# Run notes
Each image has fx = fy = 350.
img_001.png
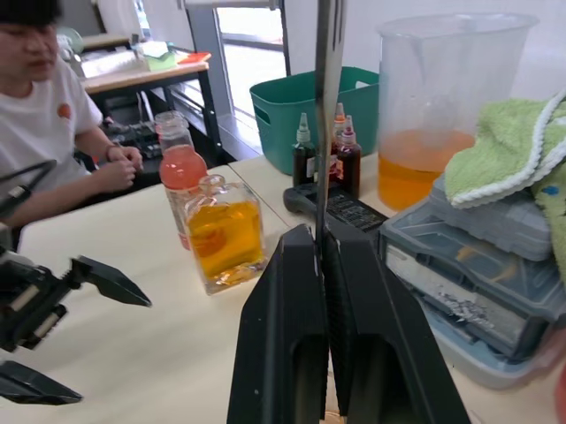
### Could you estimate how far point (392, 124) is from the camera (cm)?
about 49.3 cm

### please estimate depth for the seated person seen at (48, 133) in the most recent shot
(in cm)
about 97.0 cm

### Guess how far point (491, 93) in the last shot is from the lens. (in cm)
about 42.8 cm

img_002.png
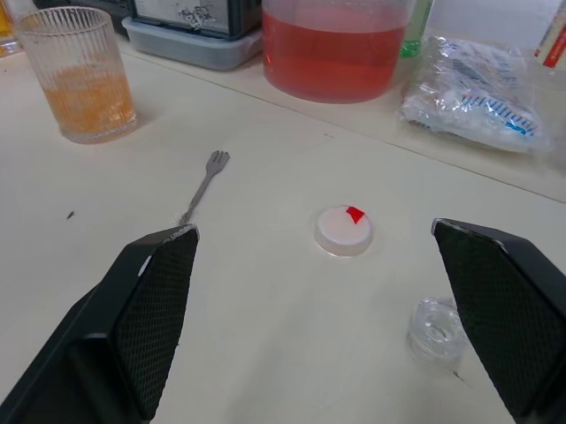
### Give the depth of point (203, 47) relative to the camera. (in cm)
about 41.1 cm

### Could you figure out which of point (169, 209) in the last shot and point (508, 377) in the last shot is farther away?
point (169, 209) in the last shot

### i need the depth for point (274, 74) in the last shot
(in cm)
about 39.2 cm

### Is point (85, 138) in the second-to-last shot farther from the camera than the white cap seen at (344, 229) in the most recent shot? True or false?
true

